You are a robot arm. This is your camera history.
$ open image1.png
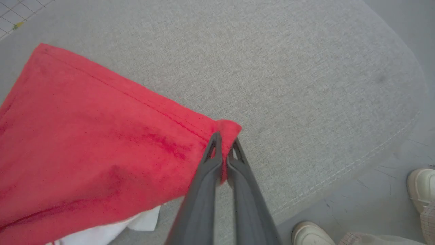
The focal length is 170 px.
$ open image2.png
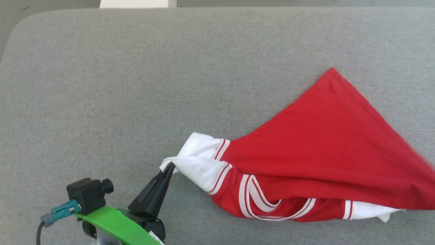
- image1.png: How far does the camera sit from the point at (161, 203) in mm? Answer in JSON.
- {"result_mm": 150}
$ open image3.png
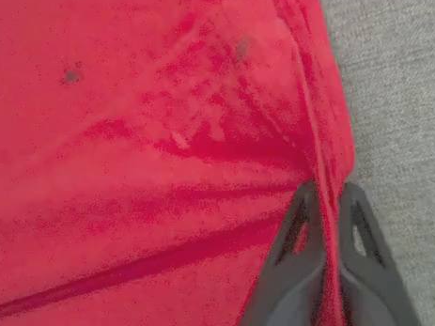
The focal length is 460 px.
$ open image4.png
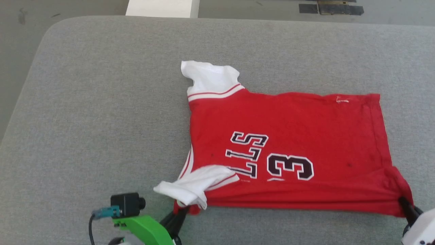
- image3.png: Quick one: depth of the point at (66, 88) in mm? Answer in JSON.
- {"result_mm": 160}
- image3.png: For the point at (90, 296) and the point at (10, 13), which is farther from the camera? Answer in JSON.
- {"result": "point at (10, 13)"}
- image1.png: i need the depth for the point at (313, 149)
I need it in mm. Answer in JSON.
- {"result_mm": 158}
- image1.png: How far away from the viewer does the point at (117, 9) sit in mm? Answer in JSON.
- {"result_mm": 231}
